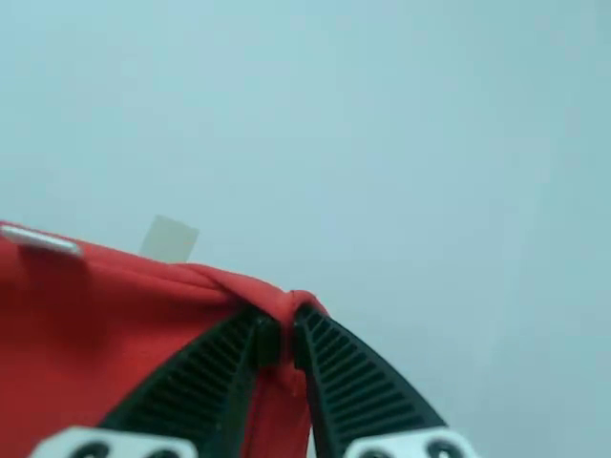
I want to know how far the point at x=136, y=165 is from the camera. approximately 56.1 cm
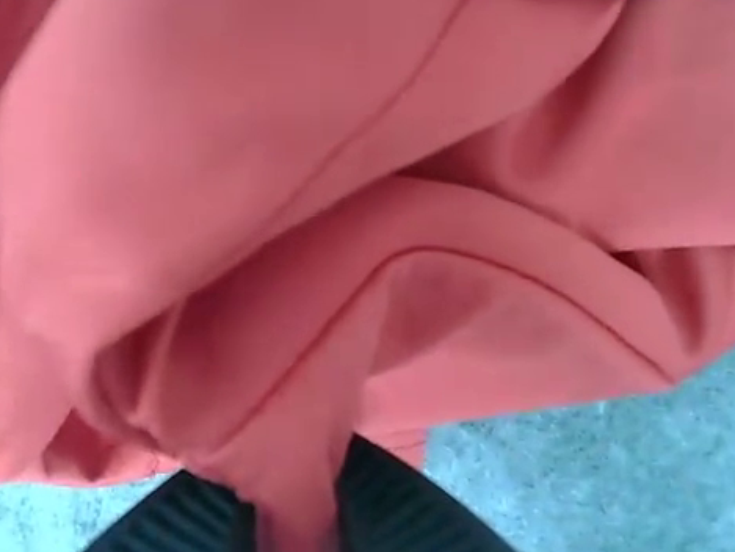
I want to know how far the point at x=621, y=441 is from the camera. approximately 18.6 cm
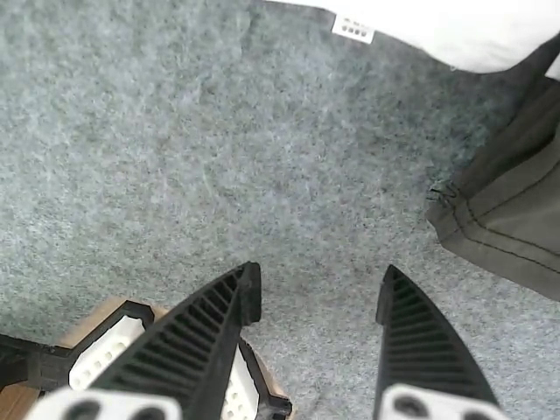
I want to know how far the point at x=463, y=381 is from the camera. approximately 8.2 cm
